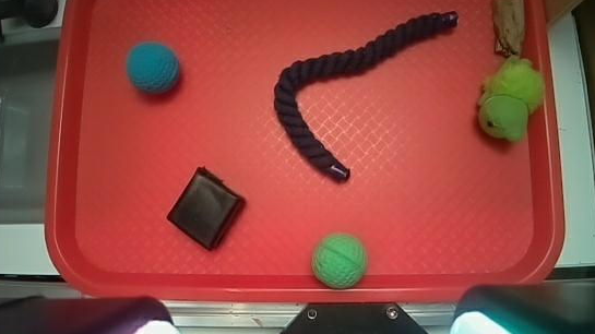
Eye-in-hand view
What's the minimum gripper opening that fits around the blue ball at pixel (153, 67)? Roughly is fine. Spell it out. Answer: Four centimetres
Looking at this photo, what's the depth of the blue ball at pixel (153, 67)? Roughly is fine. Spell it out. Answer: Twenty-seven centimetres
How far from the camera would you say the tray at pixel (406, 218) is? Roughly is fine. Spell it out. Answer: Twenty-eight centimetres
